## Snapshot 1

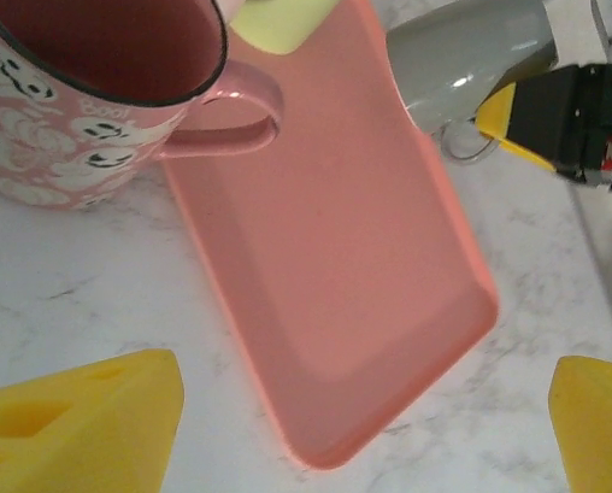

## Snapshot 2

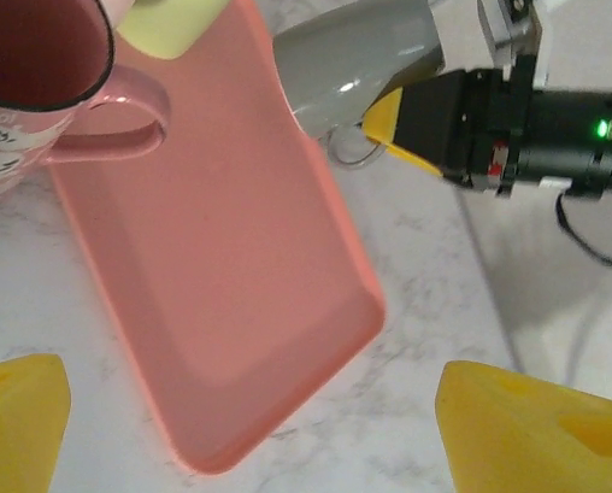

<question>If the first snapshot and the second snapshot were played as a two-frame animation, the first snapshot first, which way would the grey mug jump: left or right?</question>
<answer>left</answer>
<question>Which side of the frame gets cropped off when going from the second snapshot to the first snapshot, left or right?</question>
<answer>right</answer>
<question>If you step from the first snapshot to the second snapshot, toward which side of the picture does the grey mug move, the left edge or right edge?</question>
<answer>left edge</answer>
